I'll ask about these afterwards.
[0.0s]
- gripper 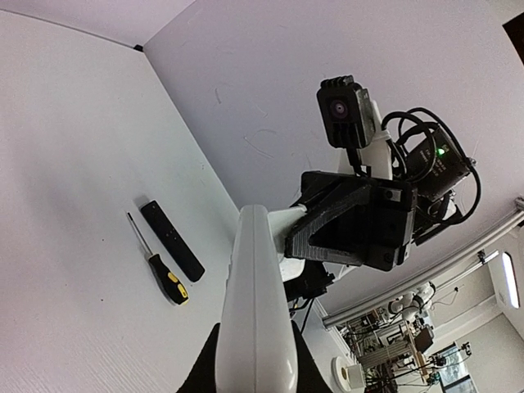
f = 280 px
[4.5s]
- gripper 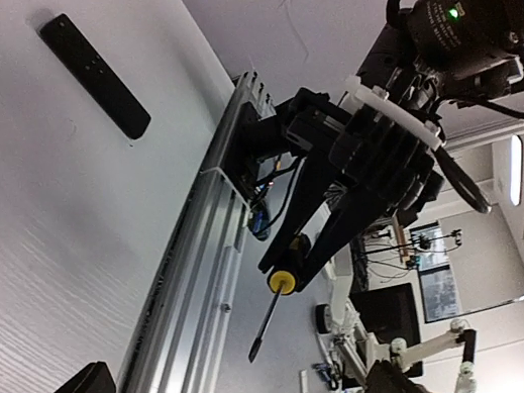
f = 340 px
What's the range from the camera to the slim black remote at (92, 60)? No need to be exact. ~29 cm
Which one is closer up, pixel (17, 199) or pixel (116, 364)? pixel (17, 199)
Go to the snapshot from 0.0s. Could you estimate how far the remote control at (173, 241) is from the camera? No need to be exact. ~44 cm
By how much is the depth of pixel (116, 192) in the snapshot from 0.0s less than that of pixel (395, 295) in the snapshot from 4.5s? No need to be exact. 120 cm
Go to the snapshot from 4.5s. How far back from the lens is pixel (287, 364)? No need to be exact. ~50 cm
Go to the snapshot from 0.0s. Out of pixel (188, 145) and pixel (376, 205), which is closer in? pixel (376, 205)
